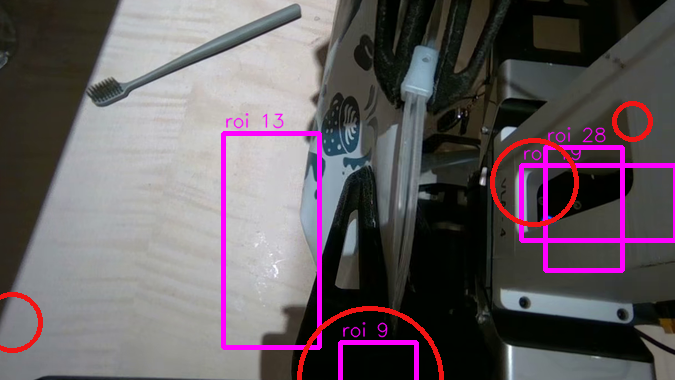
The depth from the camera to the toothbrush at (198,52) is 288 mm.
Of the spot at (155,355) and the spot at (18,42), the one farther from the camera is the spot at (18,42).
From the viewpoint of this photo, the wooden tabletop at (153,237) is 252 mm away.
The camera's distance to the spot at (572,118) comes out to 263 mm.
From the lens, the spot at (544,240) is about 283 mm away.
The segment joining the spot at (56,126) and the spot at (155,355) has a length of 182 mm.
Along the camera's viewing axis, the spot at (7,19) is 281 mm out.
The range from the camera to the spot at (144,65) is 286 mm.
